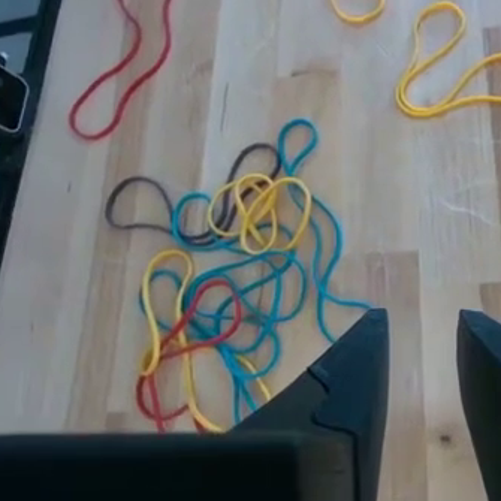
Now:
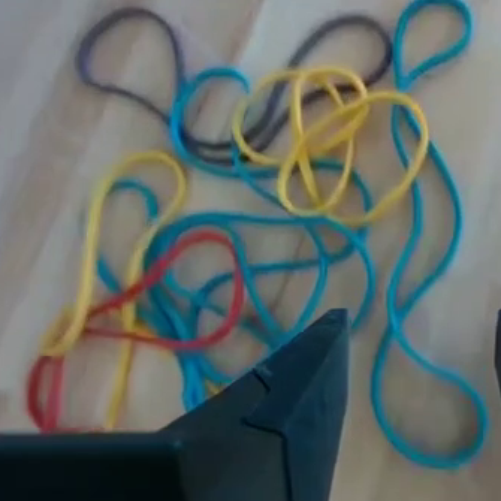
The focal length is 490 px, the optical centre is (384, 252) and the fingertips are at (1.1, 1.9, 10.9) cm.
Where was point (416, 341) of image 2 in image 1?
[333, 294]
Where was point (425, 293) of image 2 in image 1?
[332, 270]
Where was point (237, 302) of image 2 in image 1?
[238, 310]
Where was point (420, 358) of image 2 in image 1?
[338, 300]
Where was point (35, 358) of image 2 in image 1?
[136, 380]
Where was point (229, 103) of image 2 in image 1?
[201, 211]
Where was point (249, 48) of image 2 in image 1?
[203, 178]
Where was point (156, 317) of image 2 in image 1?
[196, 334]
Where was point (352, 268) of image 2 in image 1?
[292, 271]
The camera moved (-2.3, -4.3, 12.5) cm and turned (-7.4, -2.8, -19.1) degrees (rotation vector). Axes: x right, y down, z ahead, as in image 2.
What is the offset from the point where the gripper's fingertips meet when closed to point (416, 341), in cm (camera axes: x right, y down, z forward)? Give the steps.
In image 1: (333, 294)
Lens distortion: small
Corrected for the turn = (333, 294) rotated by (7.4, 2.8, 19.1) degrees = (356, 217)
Disparity in y = 217 - 341 = -124 px
Pixels from centre = 217 - 252 = -35 px
Depth = (focal length · move down - pixels from centre · move ahead) / disparity = (490 · (-4.3) - (-35) · 12.5) / (-124) = (-2107 - (-437.5)) / (-124) = -1669.5 / (-124) = 13.5 cm
Right of the camera = (x - centre x) · depth / focal length = (416 - 384) · 13.5 / 490 = 0.9 cm
Down from the camera = (y - centre y) · depth / focal length = (341 - 252) · 13.5 / 490 = 2.5 cm
From the fingertips = (right, down, depth) - fingertips = (0.9, 2.5, 13.5) - (1.1, 1.9, 10.9) = (-0.2, 0.6, 2.6) cm
Between the fingers? no
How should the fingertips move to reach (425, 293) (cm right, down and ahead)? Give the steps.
In image 1: (332, 270)
Lens distortion: small
Corrected for the turn = (332, 270) rotated by (7.4, 2.8, 19.1) degrees = (363, 194)
Disparity in y = 194 - 293 = -99 px
Pixels from centre = 194 - 252 = -58 px
Depth = (focal length · move down - pixels from centre · move ahead) / disparity = (490 · (-4.3) - (-58) · 12.5) / (-99) = (-2107 - (-725)) / (-99) = -1382 / (-99) = 14.0 cm
Right of the camera = (x - centre x) · depth / focal length = (425 - 384) · 14.0 / 490 = 1.2 cm
Down from the camera = (y - centre y) · depth / focal length = (293 - 252) · 14.0 / 490 = 1.2 cm
From the fingertips = (right, down, depth) - fingertips = (1.2, 1.2, 14.0) - (1.1, 1.9, 10.9) = (0.1, -0.7, 3.1) cm
Between the fingers? no
